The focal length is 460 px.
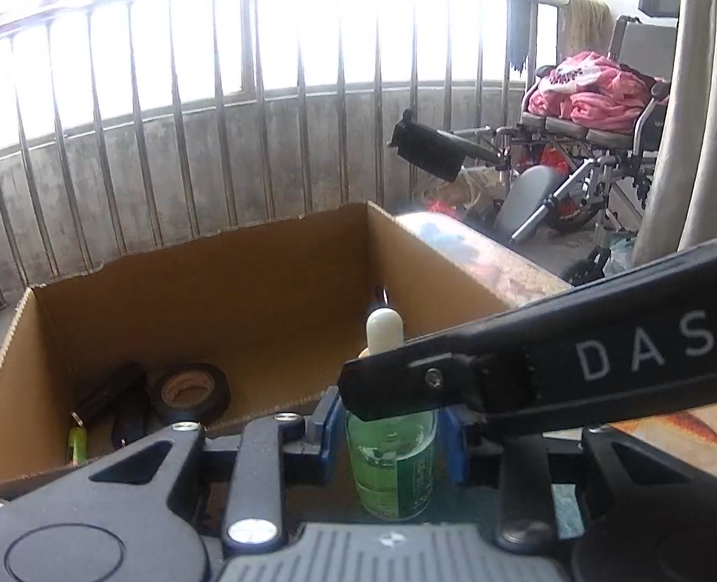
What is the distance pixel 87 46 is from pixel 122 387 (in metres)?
1.585

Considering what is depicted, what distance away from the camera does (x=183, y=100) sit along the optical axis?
4.978 feet

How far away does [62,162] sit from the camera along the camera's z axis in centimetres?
148.1

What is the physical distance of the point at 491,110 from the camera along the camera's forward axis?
178.2 cm

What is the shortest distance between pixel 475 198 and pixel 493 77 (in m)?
0.590

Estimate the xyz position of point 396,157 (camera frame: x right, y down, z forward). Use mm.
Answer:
(147, -533, 1800)

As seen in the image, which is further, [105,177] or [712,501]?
[105,177]

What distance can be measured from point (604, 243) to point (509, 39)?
1.022 m

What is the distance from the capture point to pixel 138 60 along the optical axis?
1.396 meters

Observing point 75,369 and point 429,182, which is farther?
point 429,182

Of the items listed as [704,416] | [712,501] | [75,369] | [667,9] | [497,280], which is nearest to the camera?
[712,501]

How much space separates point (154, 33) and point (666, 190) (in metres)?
1.693

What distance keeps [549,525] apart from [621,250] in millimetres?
1315

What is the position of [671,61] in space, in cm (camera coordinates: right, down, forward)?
(101.9, -75.9, 113.4)

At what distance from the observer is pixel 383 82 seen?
163.9 centimetres

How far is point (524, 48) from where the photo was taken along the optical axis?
5.353 ft

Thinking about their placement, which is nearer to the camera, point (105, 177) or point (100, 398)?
point (100, 398)

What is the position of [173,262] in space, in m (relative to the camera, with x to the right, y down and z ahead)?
(-0.149, -0.022, 0.352)

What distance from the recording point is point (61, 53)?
1292 millimetres

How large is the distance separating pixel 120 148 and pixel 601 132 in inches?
63.88

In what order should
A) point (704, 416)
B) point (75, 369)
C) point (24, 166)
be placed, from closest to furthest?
point (704, 416) → point (75, 369) → point (24, 166)

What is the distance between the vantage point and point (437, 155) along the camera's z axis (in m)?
1.181

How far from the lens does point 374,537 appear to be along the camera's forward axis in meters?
0.062
